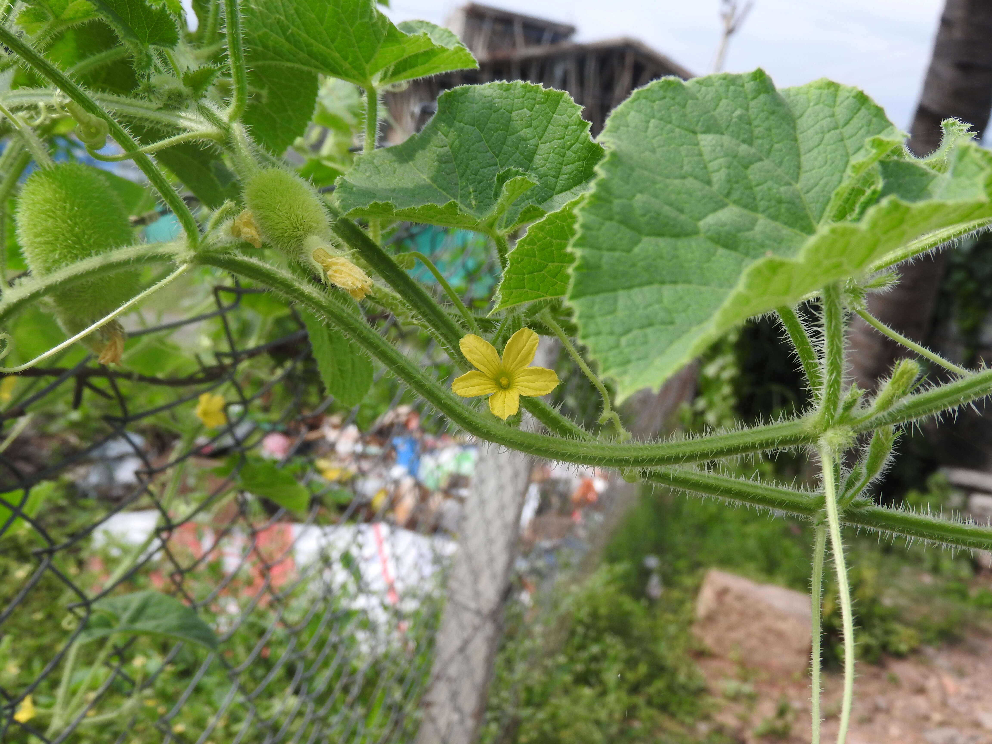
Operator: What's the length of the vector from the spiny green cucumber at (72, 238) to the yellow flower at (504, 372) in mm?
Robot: 89 mm
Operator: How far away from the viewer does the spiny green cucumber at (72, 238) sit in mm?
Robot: 214 mm
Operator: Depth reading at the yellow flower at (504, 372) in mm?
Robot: 207 mm
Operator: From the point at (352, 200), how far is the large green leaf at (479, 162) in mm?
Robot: 30 mm
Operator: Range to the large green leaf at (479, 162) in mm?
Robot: 223 mm
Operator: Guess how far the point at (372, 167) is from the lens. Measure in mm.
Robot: 216 mm
